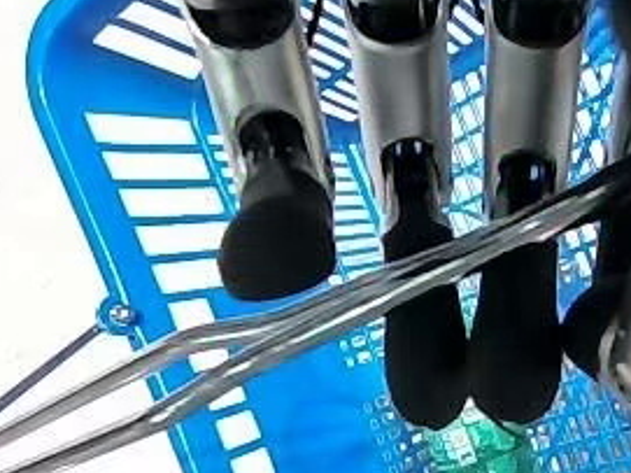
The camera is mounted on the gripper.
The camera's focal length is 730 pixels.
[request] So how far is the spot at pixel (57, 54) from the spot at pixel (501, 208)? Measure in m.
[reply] approx 0.247 m
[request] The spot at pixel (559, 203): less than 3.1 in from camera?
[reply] no
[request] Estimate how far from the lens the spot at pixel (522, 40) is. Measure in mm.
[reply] About 123 mm.
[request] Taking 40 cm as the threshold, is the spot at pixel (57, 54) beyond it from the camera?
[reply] no
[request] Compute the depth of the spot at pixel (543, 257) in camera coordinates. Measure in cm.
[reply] Depth: 12.9 cm.
